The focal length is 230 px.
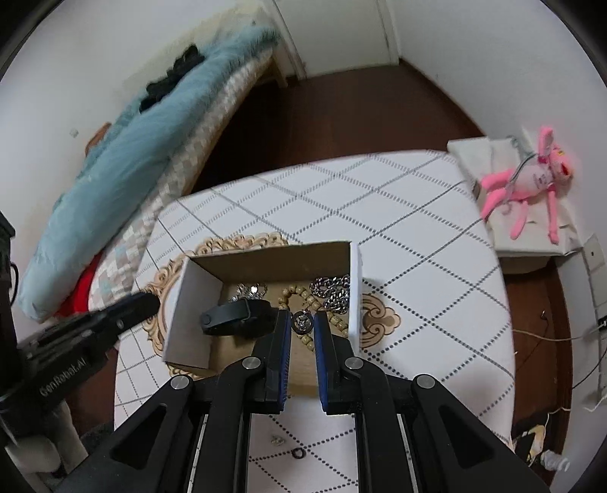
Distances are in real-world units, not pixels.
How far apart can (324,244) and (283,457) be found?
0.711ft

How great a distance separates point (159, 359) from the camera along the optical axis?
0.884 ft

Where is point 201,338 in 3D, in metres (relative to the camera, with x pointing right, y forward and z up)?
(-0.115, 0.238, -0.091)

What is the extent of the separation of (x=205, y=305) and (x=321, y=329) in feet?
0.637

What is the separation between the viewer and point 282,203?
32.6cm

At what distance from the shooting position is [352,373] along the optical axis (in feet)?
0.234

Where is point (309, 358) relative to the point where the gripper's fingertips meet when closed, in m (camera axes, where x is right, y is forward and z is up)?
(0.006, 0.087, -0.063)

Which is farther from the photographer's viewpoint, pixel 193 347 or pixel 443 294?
pixel 193 347

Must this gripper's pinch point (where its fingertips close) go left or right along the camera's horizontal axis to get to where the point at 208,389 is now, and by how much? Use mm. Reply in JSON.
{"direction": "left", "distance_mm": 34}

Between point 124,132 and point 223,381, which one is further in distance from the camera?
point 124,132

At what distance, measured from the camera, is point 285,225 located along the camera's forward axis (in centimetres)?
30.5

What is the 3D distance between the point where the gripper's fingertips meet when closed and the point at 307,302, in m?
0.112

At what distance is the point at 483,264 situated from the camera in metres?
0.197

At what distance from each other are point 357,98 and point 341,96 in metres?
0.130

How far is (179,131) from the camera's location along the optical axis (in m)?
0.514

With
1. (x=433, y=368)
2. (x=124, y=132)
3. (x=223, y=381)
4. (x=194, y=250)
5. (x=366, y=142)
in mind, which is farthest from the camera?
(x=366, y=142)

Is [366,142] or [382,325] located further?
[366,142]

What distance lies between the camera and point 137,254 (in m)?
0.422

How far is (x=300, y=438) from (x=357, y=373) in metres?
0.176

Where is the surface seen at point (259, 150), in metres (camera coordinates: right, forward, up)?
(-0.241, 1.217, 0.607)

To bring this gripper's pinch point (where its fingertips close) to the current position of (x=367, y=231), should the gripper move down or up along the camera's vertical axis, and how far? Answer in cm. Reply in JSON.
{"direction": "up", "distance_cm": 6.7}

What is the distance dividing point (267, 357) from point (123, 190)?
1.757 feet

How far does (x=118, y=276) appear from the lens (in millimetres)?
382

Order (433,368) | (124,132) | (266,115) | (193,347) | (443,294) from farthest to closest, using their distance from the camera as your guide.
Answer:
(266,115), (124,132), (193,347), (443,294), (433,368)

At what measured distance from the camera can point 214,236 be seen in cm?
34.1

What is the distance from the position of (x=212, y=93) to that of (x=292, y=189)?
0.700m

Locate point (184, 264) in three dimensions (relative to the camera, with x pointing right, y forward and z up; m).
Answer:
(-0.128, 0.231, -0.008)
